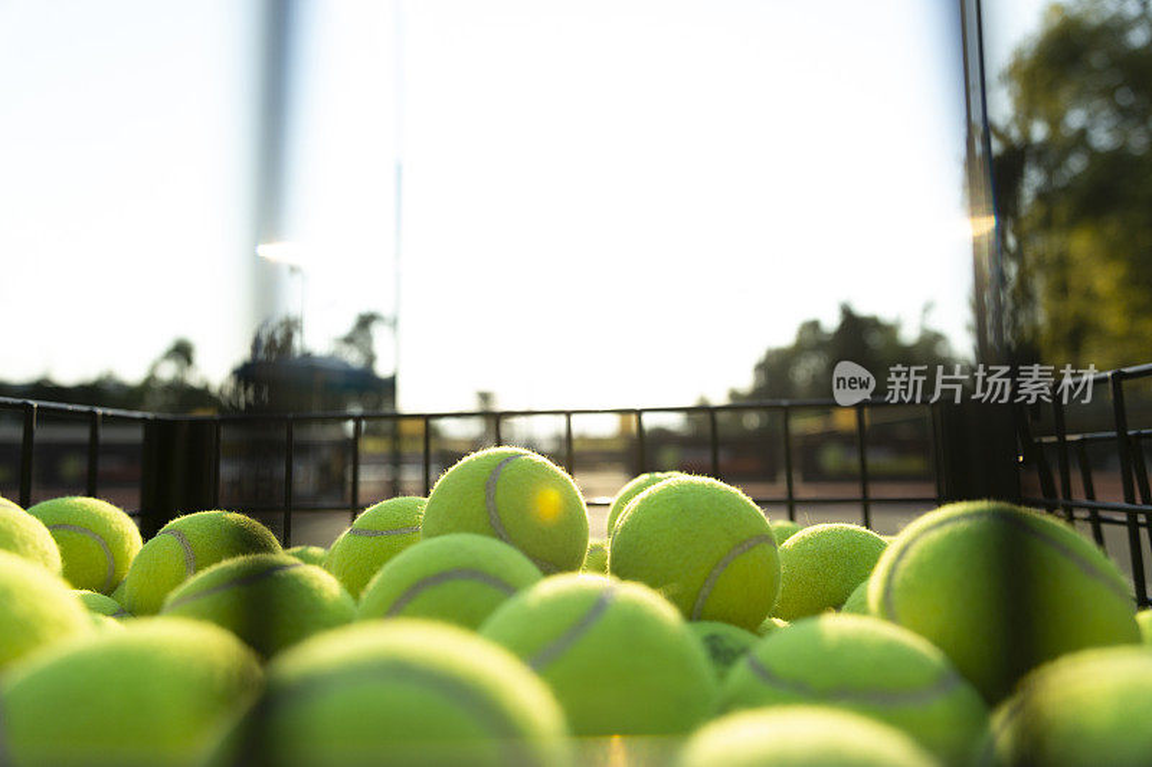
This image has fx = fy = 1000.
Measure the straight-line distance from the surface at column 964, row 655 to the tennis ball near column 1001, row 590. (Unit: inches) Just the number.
0.7
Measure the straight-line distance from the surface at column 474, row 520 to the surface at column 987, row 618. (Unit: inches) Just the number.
6.0
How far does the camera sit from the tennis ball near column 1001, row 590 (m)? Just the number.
0.245
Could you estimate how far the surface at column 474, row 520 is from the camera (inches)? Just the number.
12.5
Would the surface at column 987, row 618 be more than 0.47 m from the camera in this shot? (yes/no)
No
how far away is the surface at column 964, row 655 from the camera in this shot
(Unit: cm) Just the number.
24.6
